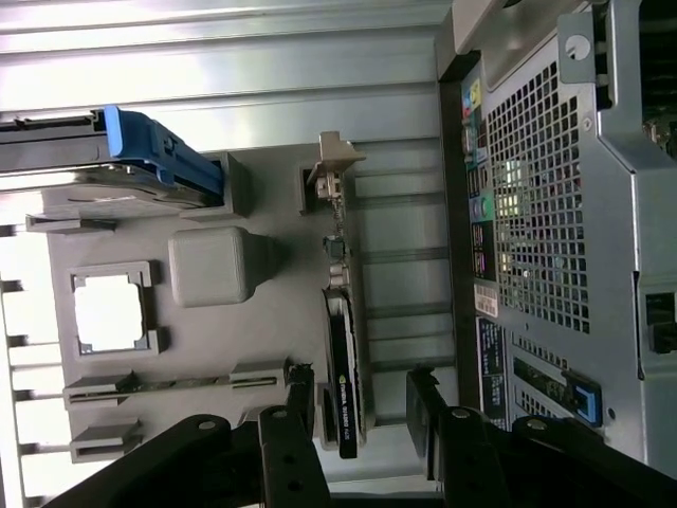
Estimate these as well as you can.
Would you say the surface at [606, 309] sits under 21 cm away from the camera? Yes or no?
Answer:
yes
Could you check if the gpu near [344, 369] is closer to the camera than 40 cm? Yes or no?
Answer:
yes
How far is the surface at [111, 442] from me, looking through this camera? Answer in cm.
Answer:
27.0 cm
What's the 3D distance the gpu near [344, 369] to the surface at [266, 41]? Answer in cm.
Answer:
23.2 cm
distance from camera to the surface at [528, 491]? Answer in cm.
Answer:
9.2 cm
farther from camera: the surface at [104, 152] or the surface at [266, 41]?
Answer:
the surface at [266, 41]
For the surface at [513, 322] and the surface at [112, 259], which is farther from the camera?
Answer:
the surface at [112, 259]
